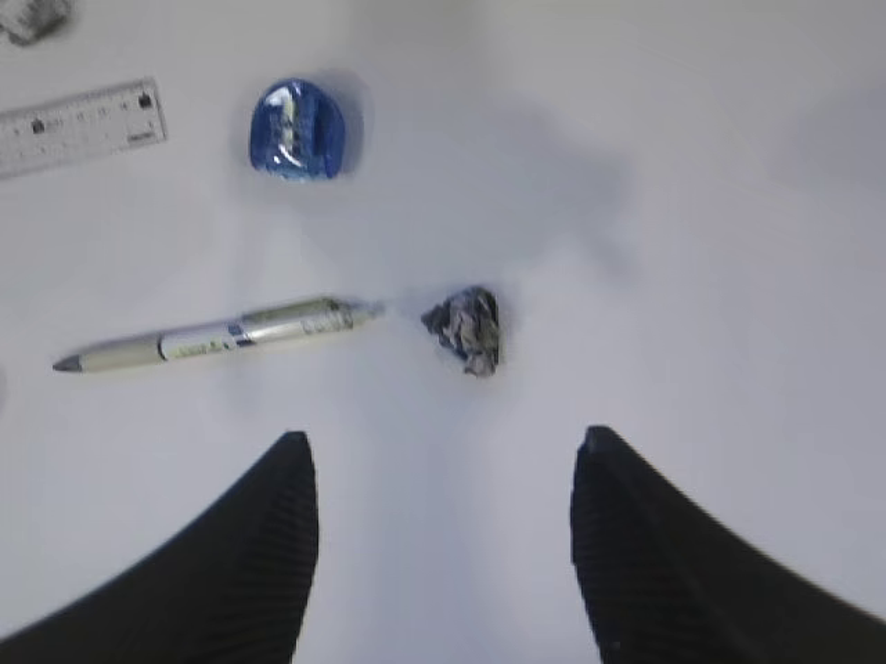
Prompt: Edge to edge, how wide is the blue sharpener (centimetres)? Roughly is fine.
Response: The width across the blue sharpener works out to 4 centimetres.

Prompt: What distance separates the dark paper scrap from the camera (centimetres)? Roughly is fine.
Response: As far as I can tell, the dark paper scrap is 26 centimetres from the camera.

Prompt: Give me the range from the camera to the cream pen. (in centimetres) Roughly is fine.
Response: In camera coordinates, the cream pen has a depth of 29 centimetres.

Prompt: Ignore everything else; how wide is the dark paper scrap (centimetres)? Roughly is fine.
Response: To grasp the dark paper scrap, the gripper must open about 3 centimetres.

